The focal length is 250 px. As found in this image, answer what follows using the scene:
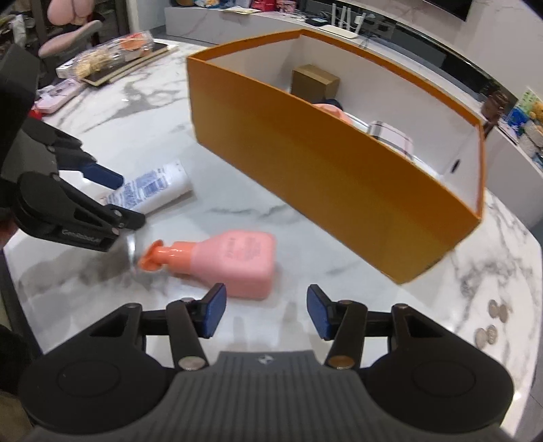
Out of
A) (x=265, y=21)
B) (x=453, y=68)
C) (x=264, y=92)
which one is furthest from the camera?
(x=265, y=21)

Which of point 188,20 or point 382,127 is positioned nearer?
point 382,127

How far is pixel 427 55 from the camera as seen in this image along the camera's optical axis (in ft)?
3.086

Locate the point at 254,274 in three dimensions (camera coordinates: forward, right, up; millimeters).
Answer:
(168, -8, -30)

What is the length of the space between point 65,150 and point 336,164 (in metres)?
0.228

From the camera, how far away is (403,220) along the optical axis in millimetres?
168

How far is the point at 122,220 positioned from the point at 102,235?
0.039 m

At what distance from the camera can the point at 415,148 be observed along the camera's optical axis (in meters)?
0.310

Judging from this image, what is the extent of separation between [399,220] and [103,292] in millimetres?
255

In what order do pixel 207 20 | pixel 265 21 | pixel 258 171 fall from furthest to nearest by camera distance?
pixel 207 20 > pixel 265 21 > pixel 258 171

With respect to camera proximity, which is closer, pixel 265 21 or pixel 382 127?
pixel 382 127

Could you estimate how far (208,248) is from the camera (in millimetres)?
177

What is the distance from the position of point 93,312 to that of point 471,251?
1.393ft

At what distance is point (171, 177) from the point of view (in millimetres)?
228

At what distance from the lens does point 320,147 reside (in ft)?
0.582

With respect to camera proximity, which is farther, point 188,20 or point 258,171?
point 188,20

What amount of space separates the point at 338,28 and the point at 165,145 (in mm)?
1356

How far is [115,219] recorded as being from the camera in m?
0.171

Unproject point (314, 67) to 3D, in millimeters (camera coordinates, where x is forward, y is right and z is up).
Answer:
(318, 70, 239)

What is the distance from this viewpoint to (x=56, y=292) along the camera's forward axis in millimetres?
181

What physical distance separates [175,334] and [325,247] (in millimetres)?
185

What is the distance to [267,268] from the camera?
0.170m

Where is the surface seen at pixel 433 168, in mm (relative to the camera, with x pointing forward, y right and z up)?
(307, 244, 90)
